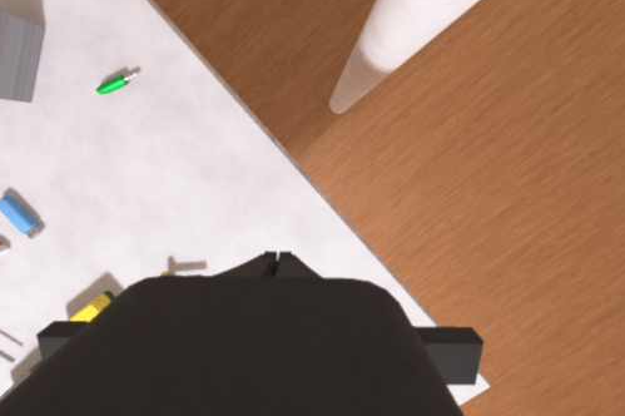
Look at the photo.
Operator: How far the fingers are from the plug at (114, 83), in mm?
Robot: 245 mm
Operator: How would you describe where the spot at (1, 166) is, relative to the fingers, on all three gripper axes, in mm?
Robot: 309 mm to the left, 24 mm up, 158 mm forward
Operator: Fingertips to the plug at (19, 216), what's the distance, in mm?
Robot: 325 mm
Operator: Q: lateral offset of the spot at (376, 281) from the end effector's fingertips. Measure in mm.
Robot: 93 mm to the right
